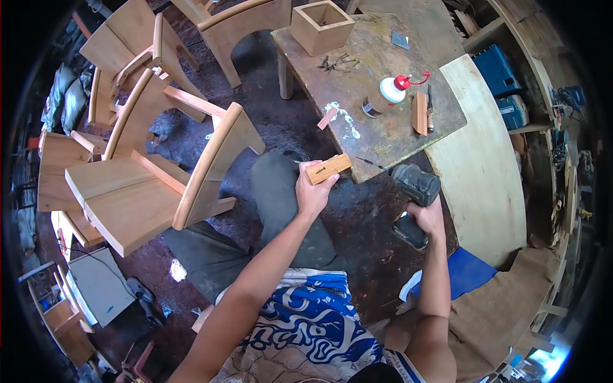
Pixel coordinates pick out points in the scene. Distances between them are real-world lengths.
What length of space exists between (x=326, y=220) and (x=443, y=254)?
0.718 meters

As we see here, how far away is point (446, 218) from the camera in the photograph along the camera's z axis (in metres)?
1.186

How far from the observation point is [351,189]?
3.624ft

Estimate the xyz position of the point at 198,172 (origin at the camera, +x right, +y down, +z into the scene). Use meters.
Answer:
(-0.283, -0.073, 0.443)

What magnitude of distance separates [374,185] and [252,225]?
752mm

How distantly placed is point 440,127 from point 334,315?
0.697m

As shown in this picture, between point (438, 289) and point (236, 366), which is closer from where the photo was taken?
point (236, 366)

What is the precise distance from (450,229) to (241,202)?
1.480 metres

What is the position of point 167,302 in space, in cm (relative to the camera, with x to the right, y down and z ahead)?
(-110.7, 79.7, 108.0)

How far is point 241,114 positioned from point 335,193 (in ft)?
2.220

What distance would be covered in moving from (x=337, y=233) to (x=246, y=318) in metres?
0.836

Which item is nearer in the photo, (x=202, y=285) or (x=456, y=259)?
(x=202, y=285)

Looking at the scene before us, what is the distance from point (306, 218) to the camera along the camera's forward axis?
44.4 cm

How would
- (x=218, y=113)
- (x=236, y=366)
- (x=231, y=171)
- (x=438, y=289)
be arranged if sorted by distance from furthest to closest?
1. (x=231, y=171)
2. (x=218, y=113)
3. (x=438, y=289)
4. (x=236, y=366)

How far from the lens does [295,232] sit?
42.1cm

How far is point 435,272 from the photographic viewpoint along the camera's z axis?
33.6 cm

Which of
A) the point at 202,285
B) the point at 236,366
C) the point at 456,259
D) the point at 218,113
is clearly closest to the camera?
the point at 236,366

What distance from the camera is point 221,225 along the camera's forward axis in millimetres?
1033

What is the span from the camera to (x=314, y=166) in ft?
1.475

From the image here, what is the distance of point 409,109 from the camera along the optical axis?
0.553 metres

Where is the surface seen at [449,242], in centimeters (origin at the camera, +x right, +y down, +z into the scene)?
(103.8, 30.7, 115.3)

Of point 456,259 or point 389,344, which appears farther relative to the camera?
point 456,259

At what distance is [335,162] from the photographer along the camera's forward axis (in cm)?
49.3
